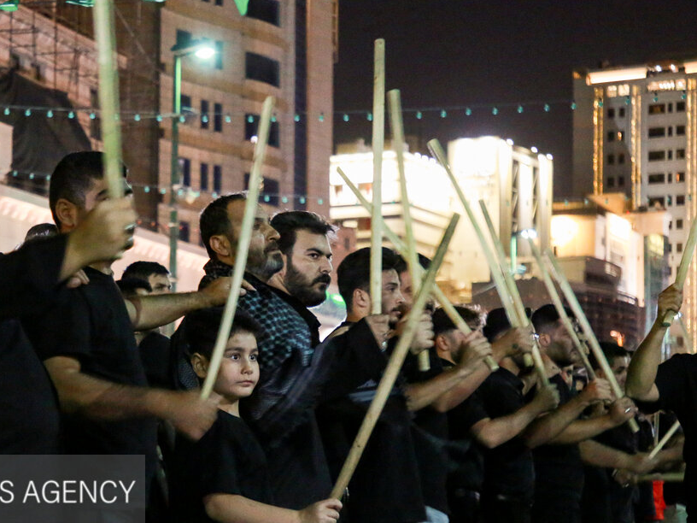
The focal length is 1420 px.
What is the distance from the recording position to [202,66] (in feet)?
166

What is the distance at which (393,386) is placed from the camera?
5.40m

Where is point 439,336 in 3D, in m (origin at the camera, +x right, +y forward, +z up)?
(0.45, 7.04, -0.37)

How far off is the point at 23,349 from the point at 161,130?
43.0m

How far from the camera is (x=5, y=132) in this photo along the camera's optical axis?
25.5 m

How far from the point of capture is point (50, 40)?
35.7 metres

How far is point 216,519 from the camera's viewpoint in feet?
13.9

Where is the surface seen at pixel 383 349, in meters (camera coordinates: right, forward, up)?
(0.12, 4.95, -0.31)

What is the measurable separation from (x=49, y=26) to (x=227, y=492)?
3269 cm

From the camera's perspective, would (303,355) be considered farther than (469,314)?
No

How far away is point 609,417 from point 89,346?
3.41 metres

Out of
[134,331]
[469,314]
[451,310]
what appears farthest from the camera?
[469,314]

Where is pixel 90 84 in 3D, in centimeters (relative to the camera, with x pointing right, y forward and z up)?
(-695, 3822, 478)

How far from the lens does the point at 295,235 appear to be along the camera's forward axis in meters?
5.32

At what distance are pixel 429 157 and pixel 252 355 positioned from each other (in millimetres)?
67862

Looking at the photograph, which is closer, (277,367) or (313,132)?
(277,367)

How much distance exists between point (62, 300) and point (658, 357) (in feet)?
9.12

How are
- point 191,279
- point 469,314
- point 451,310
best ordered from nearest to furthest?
point 451,310 → point 469,314 → point 191,279

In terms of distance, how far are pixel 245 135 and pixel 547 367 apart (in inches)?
1785

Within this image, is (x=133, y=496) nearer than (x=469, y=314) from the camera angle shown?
Yes

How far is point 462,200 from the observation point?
605cm

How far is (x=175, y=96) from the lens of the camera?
24.9 metres

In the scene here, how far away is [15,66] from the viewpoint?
3350cm
